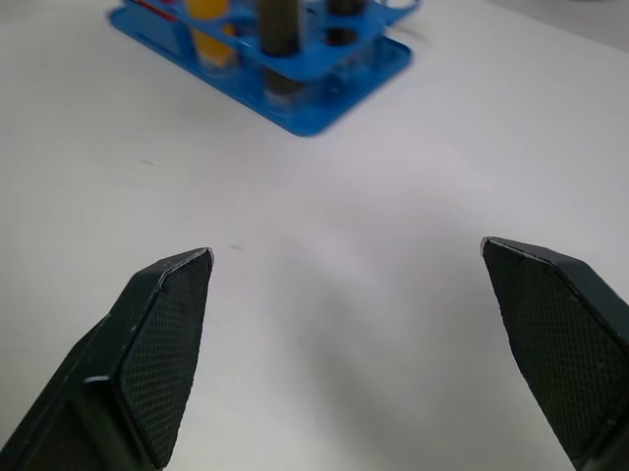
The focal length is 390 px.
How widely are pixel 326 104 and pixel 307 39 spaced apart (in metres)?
0.044

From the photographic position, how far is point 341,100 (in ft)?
0.872

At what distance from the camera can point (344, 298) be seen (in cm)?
17.9

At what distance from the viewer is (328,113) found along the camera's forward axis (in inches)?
10.22

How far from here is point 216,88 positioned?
282mm

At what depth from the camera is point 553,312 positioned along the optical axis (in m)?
0.072

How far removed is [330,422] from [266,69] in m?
0.199

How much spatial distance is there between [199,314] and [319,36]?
0.209 m

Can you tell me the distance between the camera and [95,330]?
6.3 cm

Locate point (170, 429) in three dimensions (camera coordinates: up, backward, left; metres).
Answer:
(-0.037, -0.071, 0.027)

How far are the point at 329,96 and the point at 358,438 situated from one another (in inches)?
8.34

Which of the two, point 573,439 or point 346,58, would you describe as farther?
point 346,58

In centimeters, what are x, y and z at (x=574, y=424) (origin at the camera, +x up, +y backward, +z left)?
(-3.3, -6.6, -4.5)

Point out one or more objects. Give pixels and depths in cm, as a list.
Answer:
- rack [286, 59]: 22.7 cm

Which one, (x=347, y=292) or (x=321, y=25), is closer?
(x=347, y=292)

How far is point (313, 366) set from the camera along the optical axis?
16.0cm

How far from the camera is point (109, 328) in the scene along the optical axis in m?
0.062
